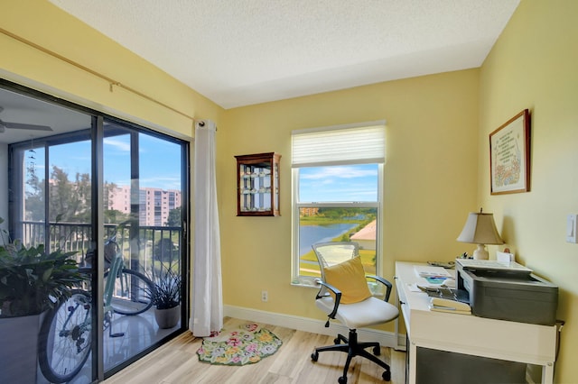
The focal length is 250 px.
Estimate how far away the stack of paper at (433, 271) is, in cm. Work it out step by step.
Edges: (414, 272), (451, 274)
Actual size ≈ 29.7 cm
Size in pixels = √((451 − 414)² + (274 − 272)²) = 37 px
Depth = focal length × actual size / size in pixels = 250 × 29.7 / 37 = 200.7 cm
